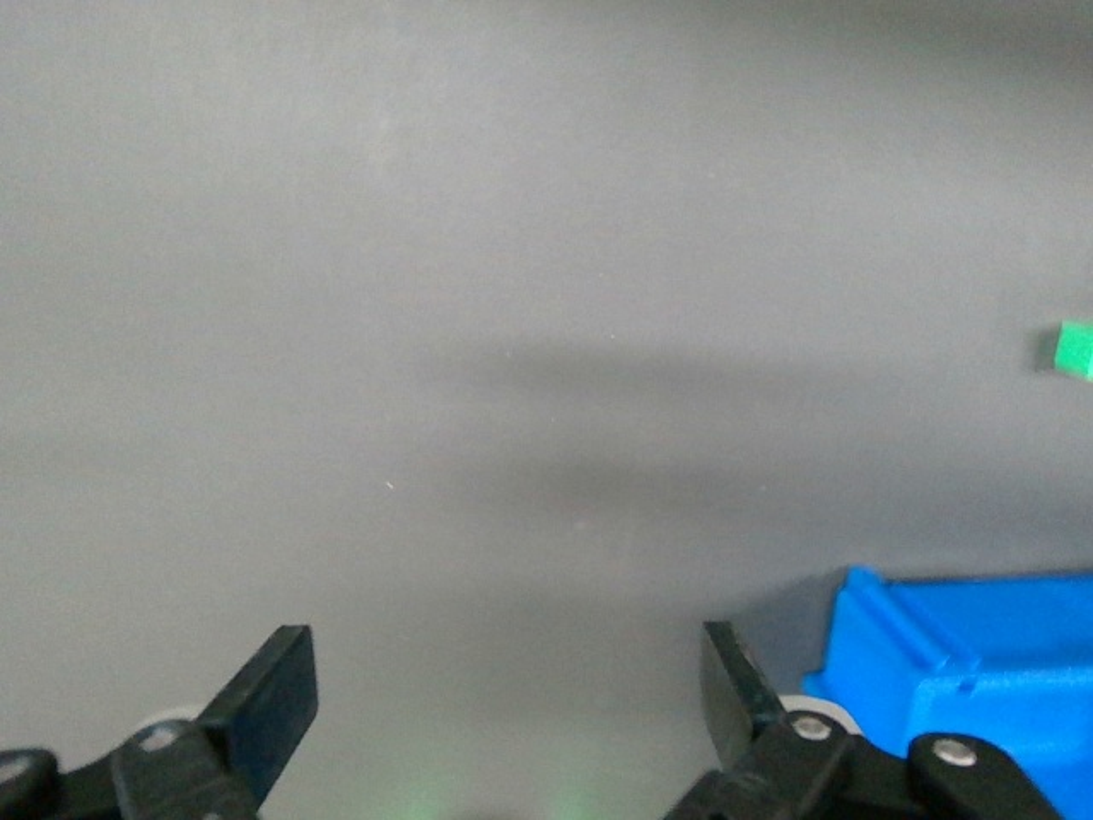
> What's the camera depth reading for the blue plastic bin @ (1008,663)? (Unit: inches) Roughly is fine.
approx. 19 inches
